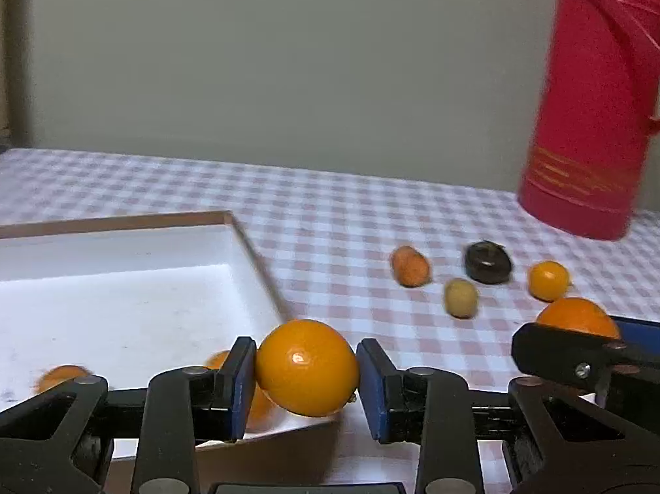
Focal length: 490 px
Q1. In this frame rotated by 180 degrees, is the small orange at pixel column 549, row 277 to the left or right of the orange fruit at pixel column 306, row 369?
[A] right [B] left
A1. B

Q2. If the orange fruit at pixel column 306, row 369 and the small orange at pixel column 549, row 277 were towed in a line straight toward the camera, would the small orange at pixel column 549, row 277 be in front?
[A] yes [B] no
A2. B

Q3. As the camera sees it, on which side, left or right, is the orange fruit at pixel column 306, row 369 free to be touched without a sideways swipe also catching the small orange at pixel column 549, row 277?
[A] right [B] left
A3. B

